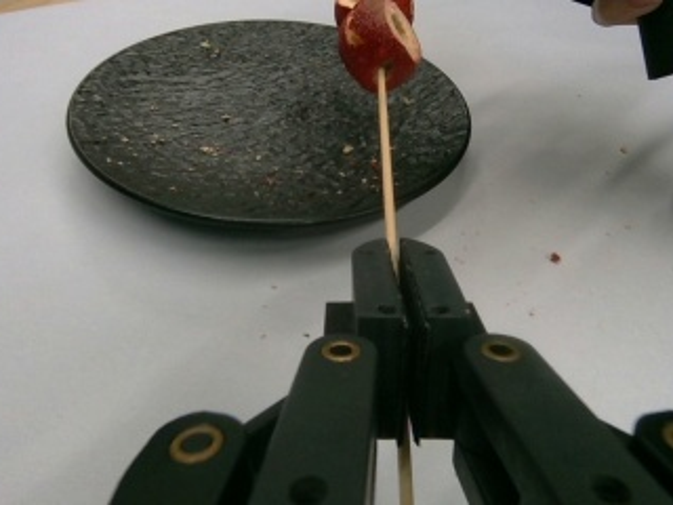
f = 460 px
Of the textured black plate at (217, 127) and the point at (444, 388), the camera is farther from the textured black plate at (217, 127).
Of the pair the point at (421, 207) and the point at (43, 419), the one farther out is the point at (421, 207).
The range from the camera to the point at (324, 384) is six centimetres.
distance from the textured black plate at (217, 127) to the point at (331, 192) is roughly eight centimetres
